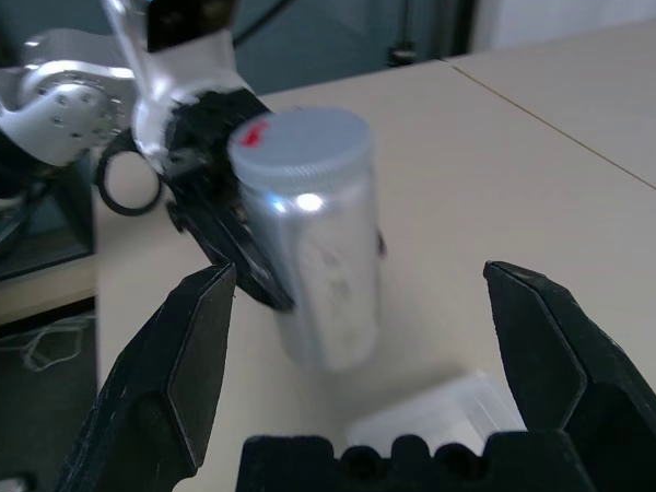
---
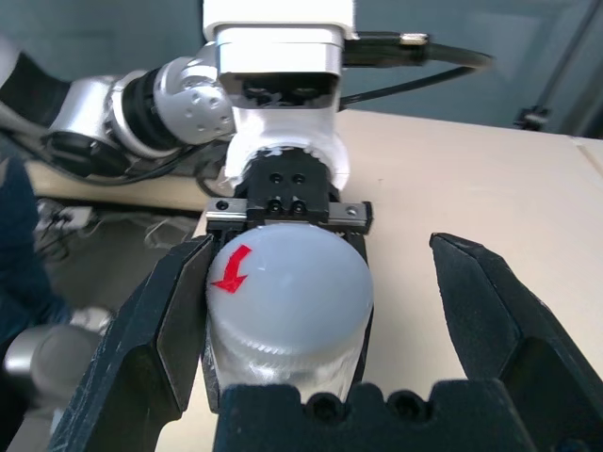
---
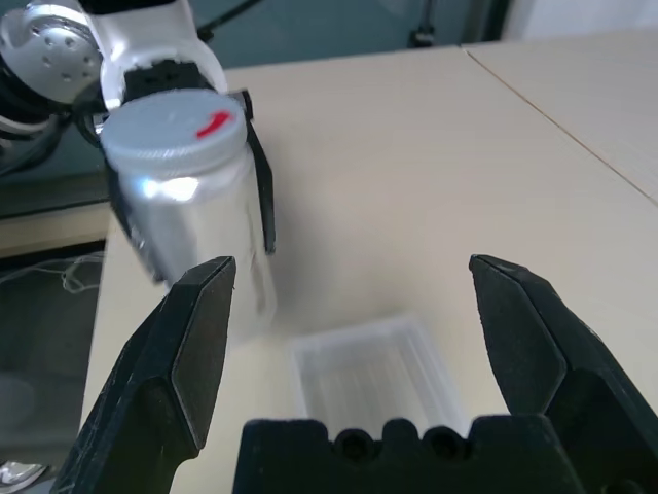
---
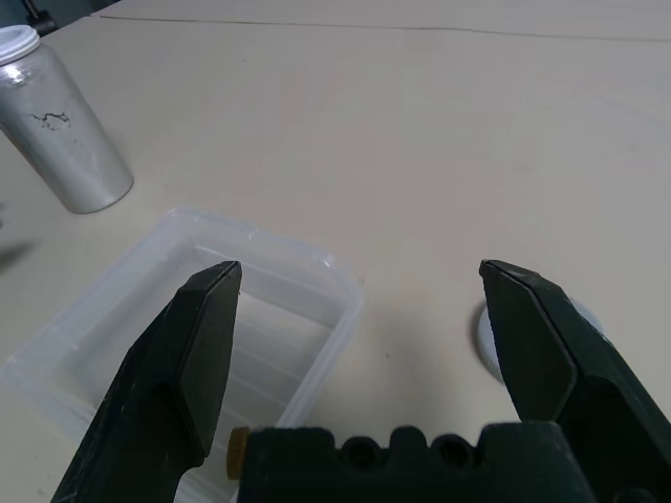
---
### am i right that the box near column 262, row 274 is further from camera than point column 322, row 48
no

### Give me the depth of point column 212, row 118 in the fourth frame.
about 38 centimeters

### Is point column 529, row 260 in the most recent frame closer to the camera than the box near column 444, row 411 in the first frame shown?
yes

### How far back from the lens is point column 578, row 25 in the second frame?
about 109 centimeters

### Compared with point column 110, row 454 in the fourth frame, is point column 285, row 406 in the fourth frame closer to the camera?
no

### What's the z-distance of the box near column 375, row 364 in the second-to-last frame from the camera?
about 31 centimeters

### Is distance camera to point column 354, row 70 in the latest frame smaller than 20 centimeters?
no

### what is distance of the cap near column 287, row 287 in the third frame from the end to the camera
about 11 centimeters

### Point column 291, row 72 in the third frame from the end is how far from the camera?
about 14 centimeters

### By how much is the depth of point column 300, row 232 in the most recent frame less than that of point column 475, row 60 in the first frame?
56 centimeters

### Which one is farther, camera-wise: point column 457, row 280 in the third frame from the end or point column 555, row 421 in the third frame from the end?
point column 457, row 280 in the third frame from the end

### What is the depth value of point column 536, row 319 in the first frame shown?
about 10 centimeters

